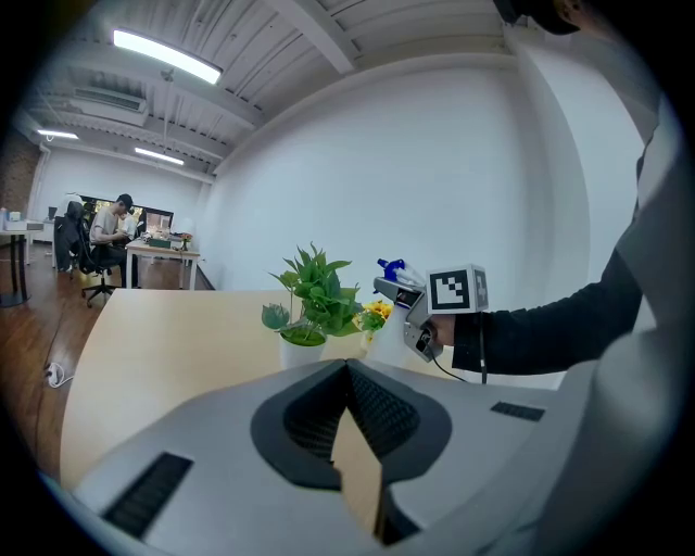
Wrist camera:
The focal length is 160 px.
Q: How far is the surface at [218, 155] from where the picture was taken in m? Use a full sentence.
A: From the viewpoint of this photo, the surface at [218, 155] is 2.53m away.
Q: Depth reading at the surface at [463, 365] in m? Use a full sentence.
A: The distance between the lens and the surface at [463, 365] is 0.20m.
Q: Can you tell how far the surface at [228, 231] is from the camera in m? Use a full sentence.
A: The distance between the lens and the surface at [228, 231] is 1.97m.
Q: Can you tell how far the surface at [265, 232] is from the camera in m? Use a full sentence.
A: The camera is separated from the surface at [265, 232] by 1.43m.
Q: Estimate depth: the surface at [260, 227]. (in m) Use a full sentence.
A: The camera's distance to the surface at [260, 227] comes out to 1.49m.
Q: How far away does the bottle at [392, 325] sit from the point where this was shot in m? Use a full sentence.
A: The bottle at [392, 325] appears at a camera distance of 0.30m.
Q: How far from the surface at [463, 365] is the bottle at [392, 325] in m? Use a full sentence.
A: Measured in 3D, the distance from the bottle at [392, 325] to the surface at [463, 365] is 0.14m.
